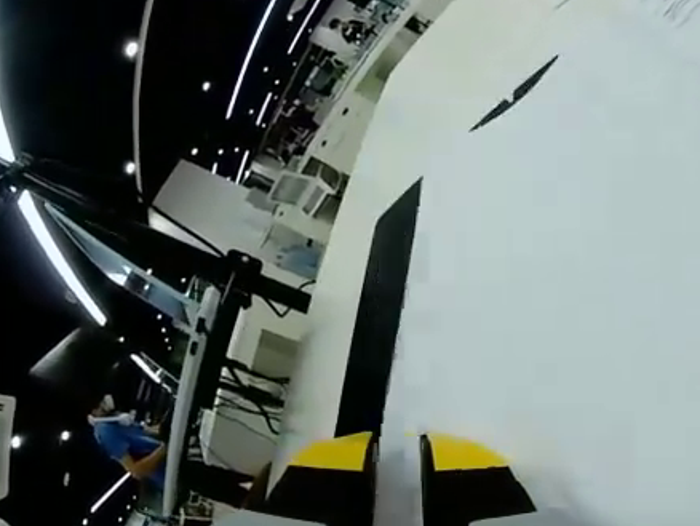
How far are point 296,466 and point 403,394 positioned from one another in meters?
0.108

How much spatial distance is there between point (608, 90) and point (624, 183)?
0.194 feet

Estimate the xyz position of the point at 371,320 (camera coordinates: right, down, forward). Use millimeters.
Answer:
(16, 44, 258)

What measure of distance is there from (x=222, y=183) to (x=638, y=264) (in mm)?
4981

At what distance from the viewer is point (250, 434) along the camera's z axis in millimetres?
1309

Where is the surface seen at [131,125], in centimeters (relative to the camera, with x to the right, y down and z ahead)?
(-243.9, -154.2, 294.0)

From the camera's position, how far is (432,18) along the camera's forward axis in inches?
65.59

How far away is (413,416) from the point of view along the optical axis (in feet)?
0.511

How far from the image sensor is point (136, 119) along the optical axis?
278.7 cm

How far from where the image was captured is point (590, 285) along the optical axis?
0.305 ft

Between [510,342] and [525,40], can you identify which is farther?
[525,40]

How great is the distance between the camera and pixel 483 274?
0.155m

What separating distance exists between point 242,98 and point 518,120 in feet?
19.216

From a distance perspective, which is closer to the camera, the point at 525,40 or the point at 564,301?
the point at 564,301

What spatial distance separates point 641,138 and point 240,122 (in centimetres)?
594.9

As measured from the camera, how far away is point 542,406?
91 millimetres

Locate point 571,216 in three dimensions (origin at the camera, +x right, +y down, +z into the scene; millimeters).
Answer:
(87, -20, 113)

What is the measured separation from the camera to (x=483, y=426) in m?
0.112

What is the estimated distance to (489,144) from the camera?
19.8 centimetres

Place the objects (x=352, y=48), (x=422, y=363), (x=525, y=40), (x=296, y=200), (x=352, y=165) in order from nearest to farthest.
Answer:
(x=422, y=363), (x=525, y=40), (x=352, y=165), (x=296, y=200), (x=352, y=48)

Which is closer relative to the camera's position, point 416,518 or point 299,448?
point 416,518

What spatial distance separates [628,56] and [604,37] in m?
0.033

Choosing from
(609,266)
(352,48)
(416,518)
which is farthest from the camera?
(352,48)
